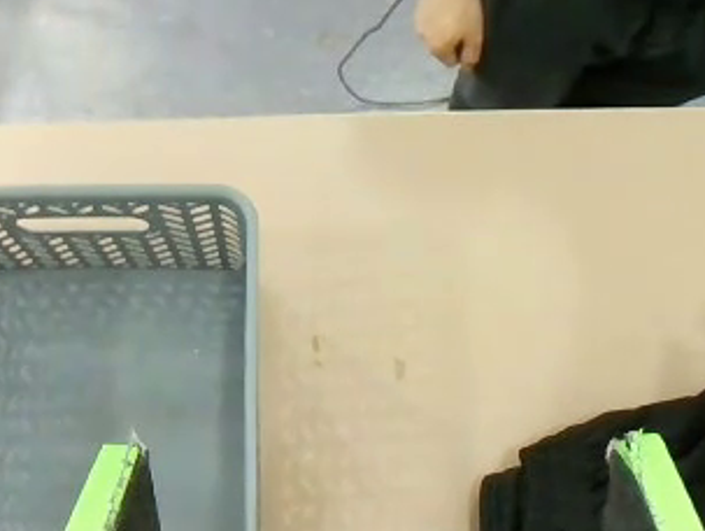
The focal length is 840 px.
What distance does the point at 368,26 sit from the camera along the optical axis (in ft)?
5.30

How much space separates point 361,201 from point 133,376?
7.78 inches

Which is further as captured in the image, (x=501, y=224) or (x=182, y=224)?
(x=501, y=224)

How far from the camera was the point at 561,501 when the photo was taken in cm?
49.7

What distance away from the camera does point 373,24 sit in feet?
5.31

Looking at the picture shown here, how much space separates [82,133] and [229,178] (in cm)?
11.9

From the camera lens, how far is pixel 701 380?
557 millimetres

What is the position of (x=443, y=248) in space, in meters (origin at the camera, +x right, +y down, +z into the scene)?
(0.063, -0.012, 0.582)

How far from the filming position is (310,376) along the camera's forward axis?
21.84 inches

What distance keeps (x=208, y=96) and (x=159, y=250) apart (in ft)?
3.53

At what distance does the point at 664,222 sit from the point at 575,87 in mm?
314

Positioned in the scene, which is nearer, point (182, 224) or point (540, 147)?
point (182, 224)

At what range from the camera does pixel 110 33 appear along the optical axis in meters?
1.60

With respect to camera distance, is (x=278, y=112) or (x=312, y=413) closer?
(x=312, y=413)

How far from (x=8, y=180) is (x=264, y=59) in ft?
3.46

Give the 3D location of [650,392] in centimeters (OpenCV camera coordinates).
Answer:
(20.4, 9.0, 55.4)

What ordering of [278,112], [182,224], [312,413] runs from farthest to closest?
1. [278,112]
2. [312,413]
3. [182,224]

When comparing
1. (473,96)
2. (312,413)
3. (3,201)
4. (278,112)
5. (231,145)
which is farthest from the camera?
(278,112)

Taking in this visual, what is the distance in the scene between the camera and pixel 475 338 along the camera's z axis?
56.4 cm

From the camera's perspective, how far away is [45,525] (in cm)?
51.8

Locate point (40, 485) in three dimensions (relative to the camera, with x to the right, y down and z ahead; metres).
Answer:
(-0.206, 0.149, 0.525)

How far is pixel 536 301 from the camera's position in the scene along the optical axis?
1.876 ft

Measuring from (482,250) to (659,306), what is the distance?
13.3 centimetres
